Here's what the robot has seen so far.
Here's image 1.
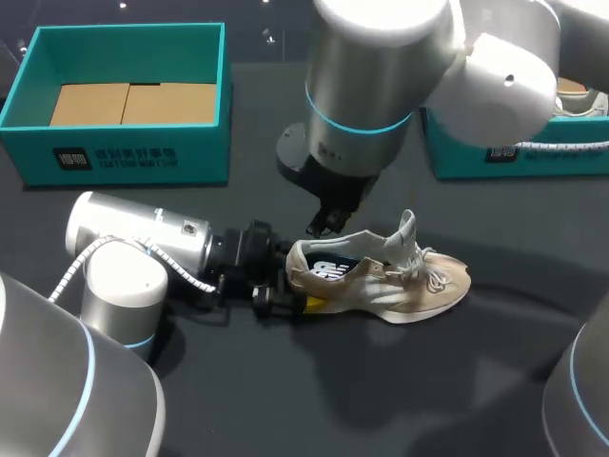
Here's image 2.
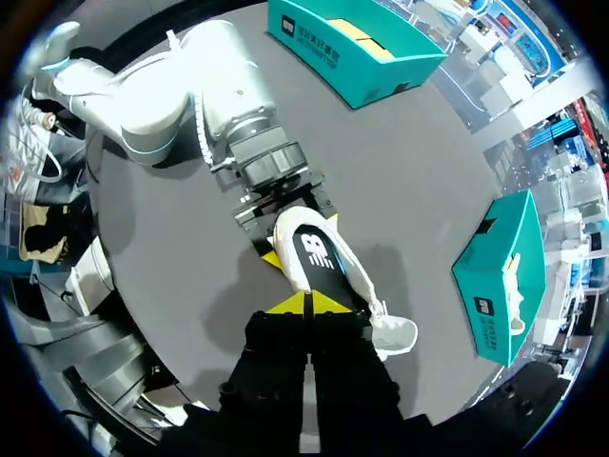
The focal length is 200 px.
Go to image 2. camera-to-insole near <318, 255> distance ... 28.2cm
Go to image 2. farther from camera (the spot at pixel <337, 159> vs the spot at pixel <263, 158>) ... The spot at pixel <337, 159>
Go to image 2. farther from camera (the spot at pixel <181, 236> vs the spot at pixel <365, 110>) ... The spot at pixel <365, 110>
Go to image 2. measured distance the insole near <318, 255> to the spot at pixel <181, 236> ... 23.2cm
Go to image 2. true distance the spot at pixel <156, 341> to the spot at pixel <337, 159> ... 49.7cm
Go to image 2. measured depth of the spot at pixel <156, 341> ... 25.2cm
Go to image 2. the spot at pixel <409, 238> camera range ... 34.8cm
